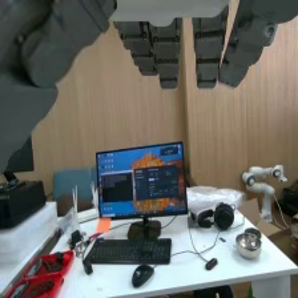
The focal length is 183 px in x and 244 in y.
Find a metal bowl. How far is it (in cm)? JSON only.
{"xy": [249, 245], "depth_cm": 83.6}
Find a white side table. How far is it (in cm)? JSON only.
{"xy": [196, 278], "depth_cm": 76.4}
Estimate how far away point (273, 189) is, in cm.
247.8
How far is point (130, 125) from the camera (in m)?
2.844
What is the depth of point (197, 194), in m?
1.155
